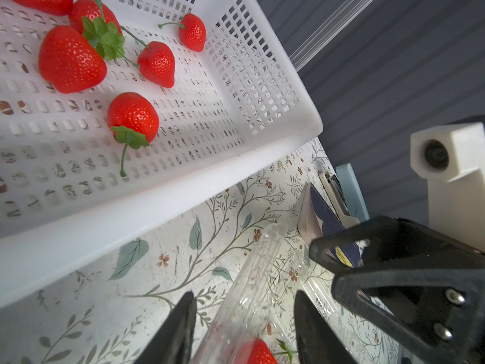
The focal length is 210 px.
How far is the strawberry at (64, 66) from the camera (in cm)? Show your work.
True span ≈ 3.9 cm
Opposite edges: (49, 82), (88, 43)
Span in the image = √((88 - 49)² + (82 - 43)²) = 55 px
Depth = focal length × true span / span in the image = 210 × 3.9 / 55 = 14.9 cm
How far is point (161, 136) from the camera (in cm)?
22.0
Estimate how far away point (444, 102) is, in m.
0.48
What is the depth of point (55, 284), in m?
0.12
